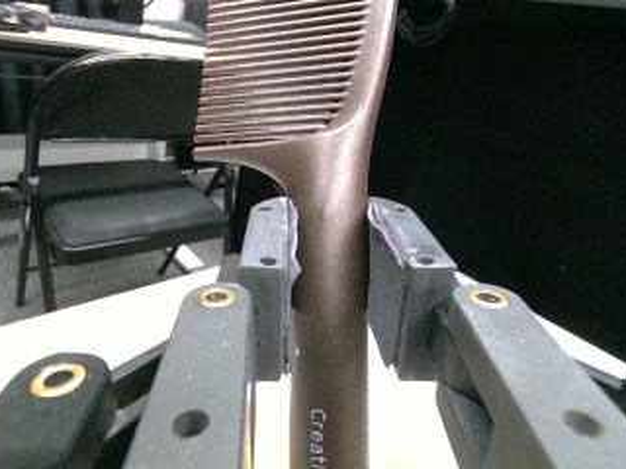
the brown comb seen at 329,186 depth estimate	9.7 cm
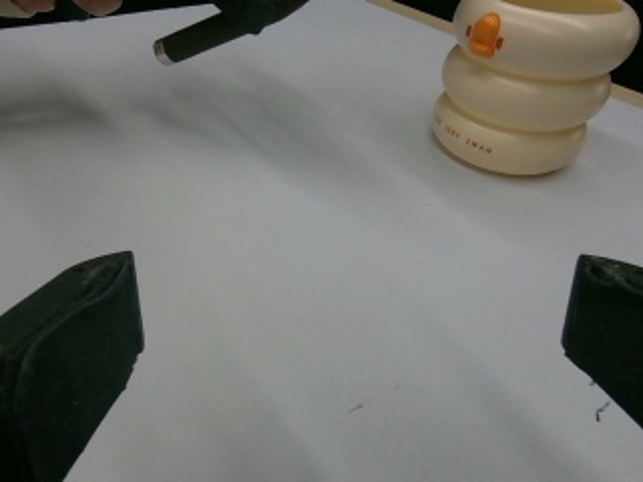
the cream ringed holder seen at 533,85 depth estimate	24.9 cm
